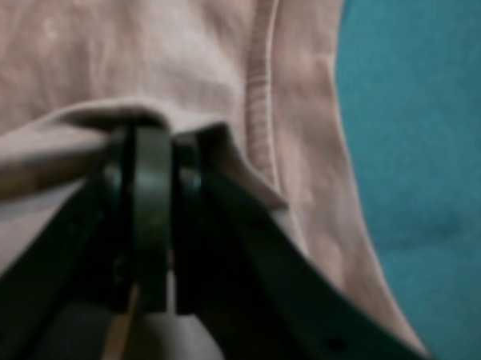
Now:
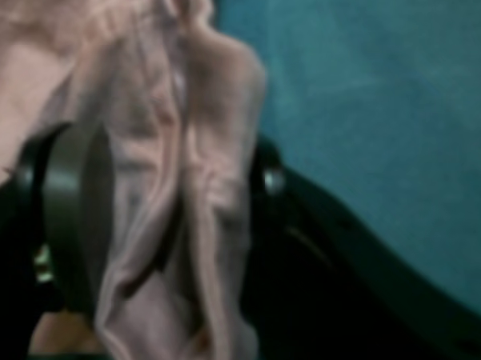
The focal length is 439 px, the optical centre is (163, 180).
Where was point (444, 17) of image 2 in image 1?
out of view
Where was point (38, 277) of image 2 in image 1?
on the gripper
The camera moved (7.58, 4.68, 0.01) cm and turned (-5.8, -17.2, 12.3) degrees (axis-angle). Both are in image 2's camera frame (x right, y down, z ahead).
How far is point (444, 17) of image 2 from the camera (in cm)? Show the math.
Same point in image 1: out of view, so can't triangulate
Estimated depth ≈ 9.3 cm
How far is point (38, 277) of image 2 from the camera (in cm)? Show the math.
Same point in image 1: it moves with the camera, so can't triangulate
Estimated depth ≈ 8.9 cm
